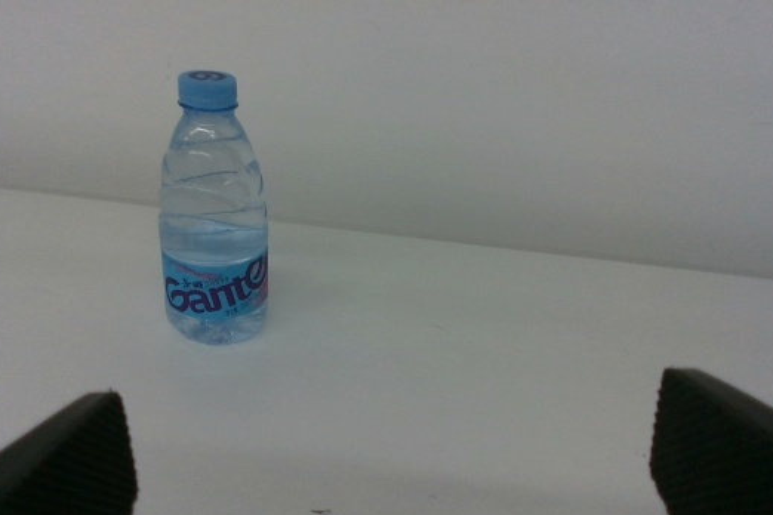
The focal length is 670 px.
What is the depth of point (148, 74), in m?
0.604
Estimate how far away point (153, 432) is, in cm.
36.0
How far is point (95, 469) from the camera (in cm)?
10.9
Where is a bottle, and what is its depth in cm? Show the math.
Pixel: (212, 219)
Edge pixels: (213, 71), (213, 344)
Size in the image = 344 - 71 = 273 px
Physical size ≈ 16.3 cm
Depth = focal length · physical size / size in the image = 670 · 16.3 / 273 = 40.0 cm
